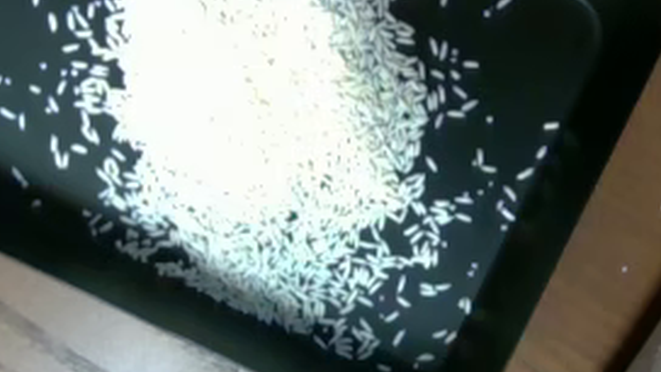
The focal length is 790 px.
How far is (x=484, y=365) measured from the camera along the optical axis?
0.290 meters

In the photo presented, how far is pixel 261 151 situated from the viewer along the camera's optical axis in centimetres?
30.2

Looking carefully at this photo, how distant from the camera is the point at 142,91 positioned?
30.0 centimetres

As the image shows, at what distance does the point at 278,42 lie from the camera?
30.1 centimetres

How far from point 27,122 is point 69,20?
0.041 meters

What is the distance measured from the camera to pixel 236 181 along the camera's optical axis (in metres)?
0.302

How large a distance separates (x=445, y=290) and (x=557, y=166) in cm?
6.5

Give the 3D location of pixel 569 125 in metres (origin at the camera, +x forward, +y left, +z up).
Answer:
(0.303, -0.093, 0.024)

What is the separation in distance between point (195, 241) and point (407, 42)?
0.111 m

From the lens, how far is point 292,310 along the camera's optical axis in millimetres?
304

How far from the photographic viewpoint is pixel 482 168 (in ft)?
0.996

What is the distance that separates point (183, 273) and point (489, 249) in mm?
118

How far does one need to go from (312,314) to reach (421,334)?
4.3 cm

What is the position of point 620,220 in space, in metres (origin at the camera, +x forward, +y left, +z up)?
(0.307, -0.116, -0.014)

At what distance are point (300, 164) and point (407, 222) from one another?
0.153 feet

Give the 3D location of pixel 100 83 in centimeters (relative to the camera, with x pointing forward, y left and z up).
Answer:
(30.0, 8.5, 3.8)

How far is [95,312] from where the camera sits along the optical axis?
306 millimetres

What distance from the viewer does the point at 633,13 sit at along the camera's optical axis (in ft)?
0.960
